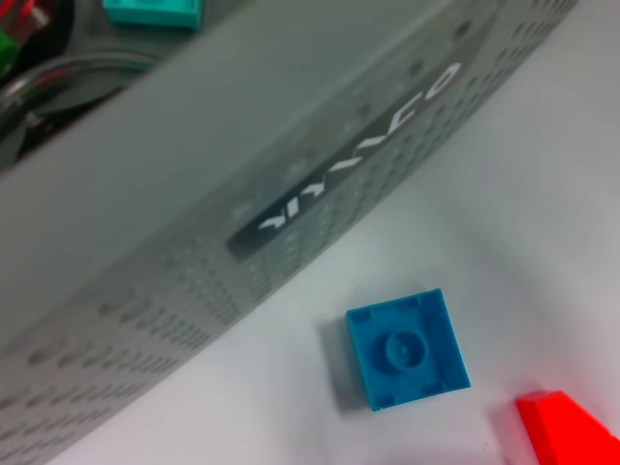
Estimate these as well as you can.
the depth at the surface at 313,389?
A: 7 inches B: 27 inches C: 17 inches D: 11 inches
A: 7 inches
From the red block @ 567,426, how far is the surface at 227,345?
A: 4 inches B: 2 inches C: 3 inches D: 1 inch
A: 4 inches
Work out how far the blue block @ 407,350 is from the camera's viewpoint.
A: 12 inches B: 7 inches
B: 7 inches
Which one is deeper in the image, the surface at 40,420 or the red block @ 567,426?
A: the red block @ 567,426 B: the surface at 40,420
A: the red block @ 567,426
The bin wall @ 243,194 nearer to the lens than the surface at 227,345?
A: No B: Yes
B: Yes
